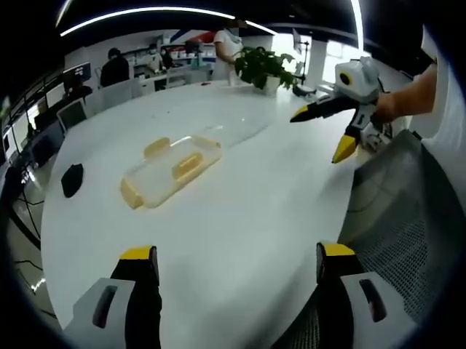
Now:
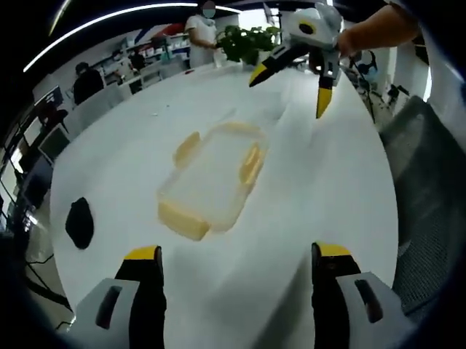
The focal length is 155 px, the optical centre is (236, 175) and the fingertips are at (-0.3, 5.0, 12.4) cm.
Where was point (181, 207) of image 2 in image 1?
[135, 186]
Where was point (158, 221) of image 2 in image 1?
[118, 190]
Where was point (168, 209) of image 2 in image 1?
[125, 183]
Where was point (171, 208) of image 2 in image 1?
[127, 183]
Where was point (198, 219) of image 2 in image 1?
[136, 194]
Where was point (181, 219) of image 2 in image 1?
[129, 191]
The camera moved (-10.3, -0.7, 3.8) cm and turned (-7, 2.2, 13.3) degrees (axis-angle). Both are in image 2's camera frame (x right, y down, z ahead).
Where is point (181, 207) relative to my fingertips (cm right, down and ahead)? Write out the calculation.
Match in image 1: (135, 186)
Lens distortion: too large to triangulate
Estimated depth: about 17.4 cm
Right of the camera: about -6.6 cm
Down from the camera: about 3.9 cm
Offset = (right, down, depth) - fingertips = (-6.6, 3.9, 17.4) - (-0.3, 5.0, 12.4) = (-6.3, -1.1, 5.0) cm
Between the fingers? no
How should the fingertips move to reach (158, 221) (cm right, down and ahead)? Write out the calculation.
Match in image 1: (118, 190)
Lens distortion: too large to triangulate
Estimated depth: about 16.3 cm
Right of the camera: about -9.4 cm
Down from the camera: about 5.5 cm
Offset = (right, down, depth) - fingertips = (-9.4, 5.5, 16.3) - (-0.3, 5.0, 12.4) = (-9.1, 0.5, 3.9) cm
Between the fingers? no
